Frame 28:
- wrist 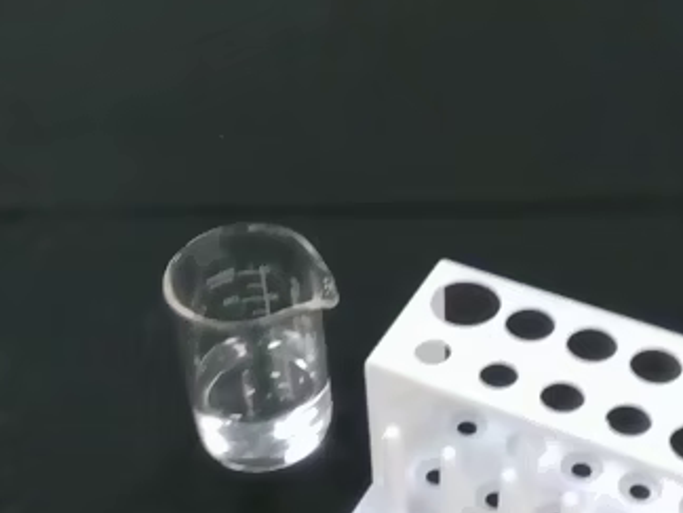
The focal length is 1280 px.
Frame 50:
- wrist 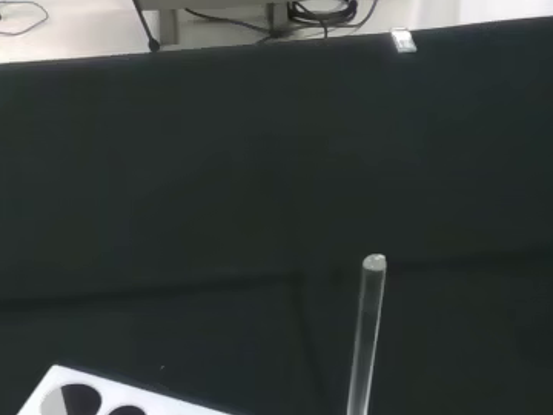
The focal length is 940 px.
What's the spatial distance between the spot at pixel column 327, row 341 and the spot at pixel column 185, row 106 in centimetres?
I get 31.6 cm.
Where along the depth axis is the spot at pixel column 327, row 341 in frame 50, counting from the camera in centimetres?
Roughly 62.3 cm.
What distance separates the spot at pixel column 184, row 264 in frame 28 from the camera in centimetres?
Roughly 58.5 cm from the viewpoint.
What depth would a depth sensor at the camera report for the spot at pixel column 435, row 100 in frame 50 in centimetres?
Around 85.9 cm.
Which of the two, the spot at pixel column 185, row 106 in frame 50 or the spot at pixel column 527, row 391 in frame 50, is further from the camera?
The spot at pixel column 185, row 106 in frame 50 is farther.
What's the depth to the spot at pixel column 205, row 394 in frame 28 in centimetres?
Estimated at 58.6 cm.
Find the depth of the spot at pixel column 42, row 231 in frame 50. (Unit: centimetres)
Depth: 71.6 cm.
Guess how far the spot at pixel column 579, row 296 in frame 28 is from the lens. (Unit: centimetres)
About 68.4 cm.
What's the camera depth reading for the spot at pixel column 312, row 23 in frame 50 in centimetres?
The camera is 255.5 cm from the spot at pixel column 312, row 23 in frame 50.
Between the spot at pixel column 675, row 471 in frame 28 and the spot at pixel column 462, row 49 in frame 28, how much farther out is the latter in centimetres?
38.9 cm farther.
